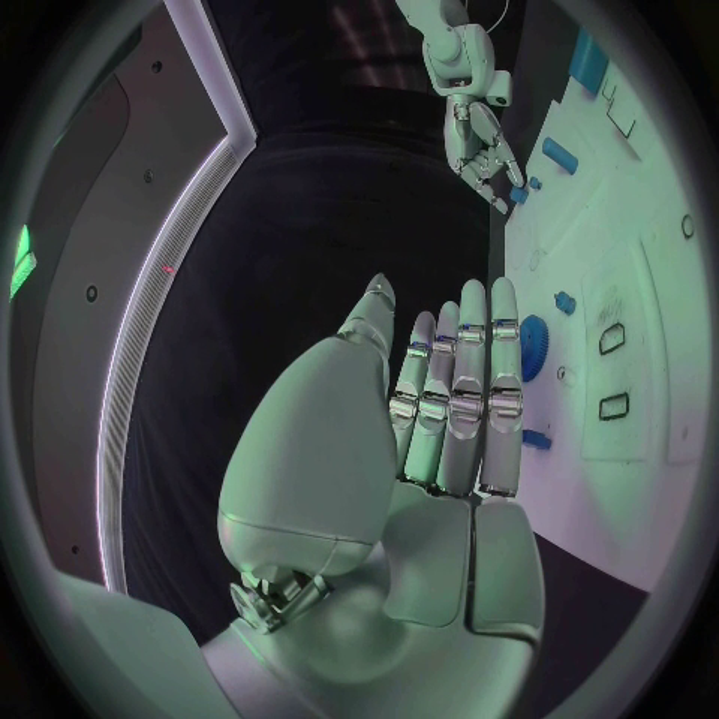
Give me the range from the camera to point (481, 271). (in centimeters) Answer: Along the camera's viewing axis, point (481, 271) is 60.6 centimeters out.
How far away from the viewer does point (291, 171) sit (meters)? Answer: Relative to the camera, point (291, 171) sits at a depth of 0.867 meters.
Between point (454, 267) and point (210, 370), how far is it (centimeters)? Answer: The Euclidean distance from point (210, 370) to point (454, 267) measures 95.7 centimeters.
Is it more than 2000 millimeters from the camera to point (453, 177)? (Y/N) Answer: N
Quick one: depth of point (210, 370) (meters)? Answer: The depth of point (210, 370) is 0.674 meters.
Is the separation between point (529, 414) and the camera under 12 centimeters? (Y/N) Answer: N
